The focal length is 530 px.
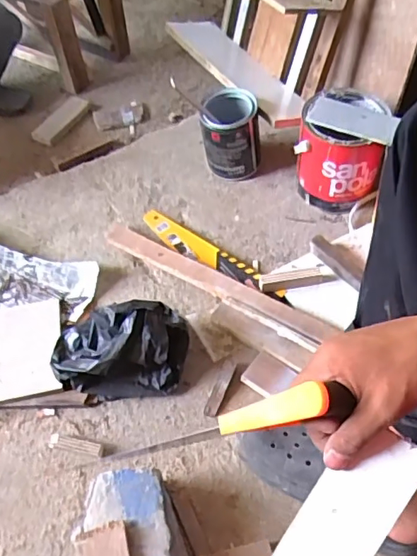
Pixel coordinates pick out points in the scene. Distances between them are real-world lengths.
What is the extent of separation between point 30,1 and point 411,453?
1220 millimetres

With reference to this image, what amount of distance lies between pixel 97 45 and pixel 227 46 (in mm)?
350

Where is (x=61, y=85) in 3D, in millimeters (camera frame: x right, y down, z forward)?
(-344, -451, 1340)

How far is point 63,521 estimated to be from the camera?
68.8 cm

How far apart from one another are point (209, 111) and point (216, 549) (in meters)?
0.754

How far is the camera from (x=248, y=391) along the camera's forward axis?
0.785 metres

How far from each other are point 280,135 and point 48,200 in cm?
47.8

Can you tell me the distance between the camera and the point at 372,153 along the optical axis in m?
0.908

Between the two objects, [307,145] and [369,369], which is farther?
[307,145]

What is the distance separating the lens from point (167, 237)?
0.975 metres

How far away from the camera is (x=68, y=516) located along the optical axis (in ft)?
2.268

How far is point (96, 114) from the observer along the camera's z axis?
1260 mm

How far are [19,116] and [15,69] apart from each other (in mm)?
130

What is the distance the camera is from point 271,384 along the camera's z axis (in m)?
0.778

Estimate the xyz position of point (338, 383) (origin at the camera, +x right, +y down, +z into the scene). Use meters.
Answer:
(0.089, 0.073, 0.349)

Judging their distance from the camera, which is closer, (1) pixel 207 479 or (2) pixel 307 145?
(1) pixel 207 479

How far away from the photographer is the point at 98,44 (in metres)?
1.368

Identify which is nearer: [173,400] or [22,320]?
[173,400]

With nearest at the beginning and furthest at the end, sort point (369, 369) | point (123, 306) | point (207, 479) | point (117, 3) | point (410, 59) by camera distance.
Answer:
1. point (369, 369)
2. point (207, 479)
3. point (123, 306)
4. point (410, 59)
5. point (117, 3)

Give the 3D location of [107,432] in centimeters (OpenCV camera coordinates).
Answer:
(-14.8, 23.1, 77.2)

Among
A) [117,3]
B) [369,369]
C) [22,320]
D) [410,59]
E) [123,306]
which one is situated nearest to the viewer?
[369,369]

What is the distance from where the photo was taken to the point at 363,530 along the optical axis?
0.349m

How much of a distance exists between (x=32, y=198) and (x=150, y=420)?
1.713ft
